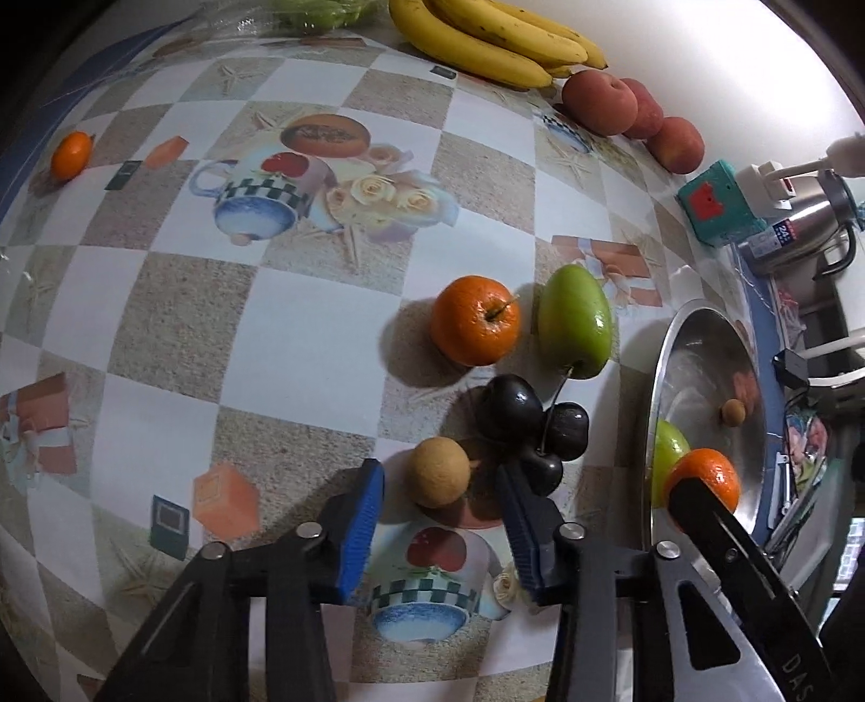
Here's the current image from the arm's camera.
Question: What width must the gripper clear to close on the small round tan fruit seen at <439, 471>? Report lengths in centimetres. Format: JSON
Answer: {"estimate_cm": 2.3}

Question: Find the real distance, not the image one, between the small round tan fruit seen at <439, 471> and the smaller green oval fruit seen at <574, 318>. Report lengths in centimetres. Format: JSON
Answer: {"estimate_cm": 8.5}

